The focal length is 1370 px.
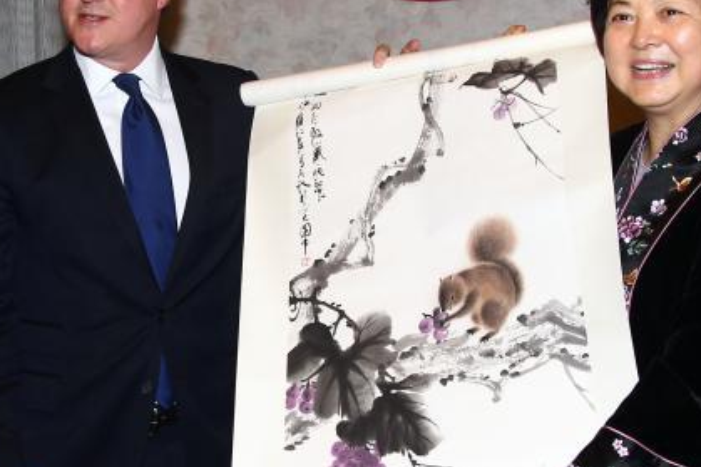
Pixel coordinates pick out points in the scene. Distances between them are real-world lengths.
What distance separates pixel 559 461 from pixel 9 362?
2.94 feet

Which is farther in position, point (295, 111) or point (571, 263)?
point (295, 111)

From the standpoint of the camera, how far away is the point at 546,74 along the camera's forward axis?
6.46 feet

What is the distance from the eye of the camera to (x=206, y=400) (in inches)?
83.8

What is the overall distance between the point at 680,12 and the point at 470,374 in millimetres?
544

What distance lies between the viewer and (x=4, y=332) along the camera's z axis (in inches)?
83.5

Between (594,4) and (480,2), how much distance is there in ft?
7.17

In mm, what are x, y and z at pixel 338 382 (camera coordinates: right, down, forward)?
(-16, 202, 1858)

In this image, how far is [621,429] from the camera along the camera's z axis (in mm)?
1653

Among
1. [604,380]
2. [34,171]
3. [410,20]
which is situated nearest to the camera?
[604,380]

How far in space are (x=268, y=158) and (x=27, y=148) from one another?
0.38 m

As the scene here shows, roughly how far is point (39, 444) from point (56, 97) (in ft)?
1.82

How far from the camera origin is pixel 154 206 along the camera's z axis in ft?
7.09

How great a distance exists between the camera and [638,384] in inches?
66.7

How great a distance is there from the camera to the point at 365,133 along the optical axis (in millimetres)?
2027

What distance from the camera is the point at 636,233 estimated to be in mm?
1833

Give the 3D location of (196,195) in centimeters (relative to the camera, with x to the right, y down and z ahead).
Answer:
(-24, -6, 217)

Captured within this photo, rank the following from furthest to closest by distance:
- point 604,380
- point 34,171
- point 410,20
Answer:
point 410,20
point 34,171
point 604,380

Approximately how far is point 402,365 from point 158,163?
587 mm

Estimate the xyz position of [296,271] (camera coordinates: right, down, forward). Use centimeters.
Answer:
(-8, 6, 196)

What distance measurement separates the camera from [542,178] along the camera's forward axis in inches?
73.5

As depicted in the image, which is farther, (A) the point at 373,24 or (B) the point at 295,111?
(A) the point at 373,24

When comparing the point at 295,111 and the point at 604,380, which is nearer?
the point at 604,380
